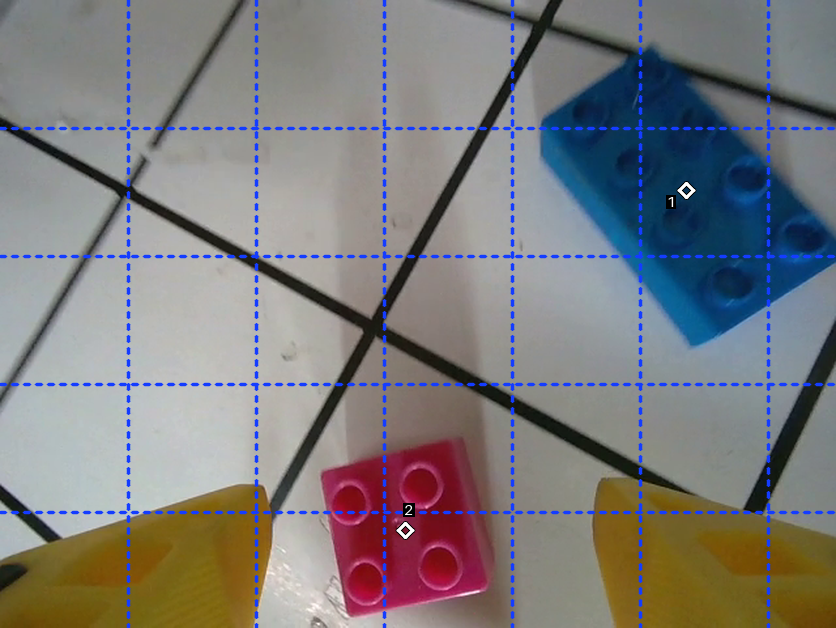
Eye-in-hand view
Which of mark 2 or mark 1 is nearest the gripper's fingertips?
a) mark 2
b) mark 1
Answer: a)
